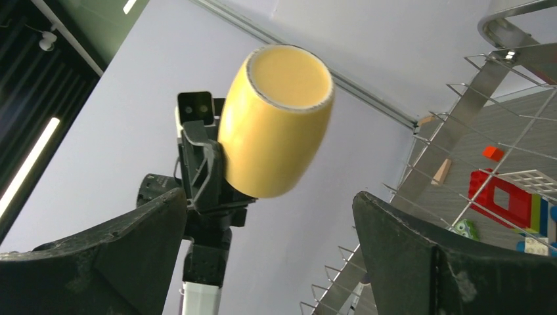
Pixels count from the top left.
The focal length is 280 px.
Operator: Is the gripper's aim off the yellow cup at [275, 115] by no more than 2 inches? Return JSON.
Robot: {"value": true}
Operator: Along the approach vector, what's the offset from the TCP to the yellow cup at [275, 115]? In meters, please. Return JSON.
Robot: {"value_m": 0.044}
